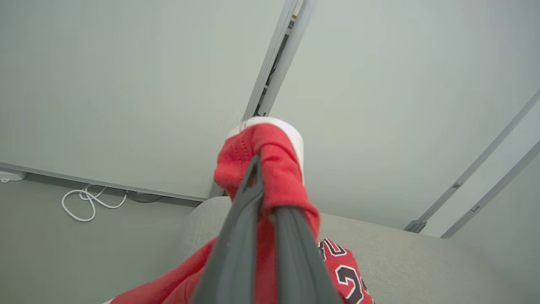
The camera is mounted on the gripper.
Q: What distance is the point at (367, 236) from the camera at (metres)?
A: 0.57 m.
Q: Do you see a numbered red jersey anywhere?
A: Yes.
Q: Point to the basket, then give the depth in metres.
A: The camera can't see the basket from here.
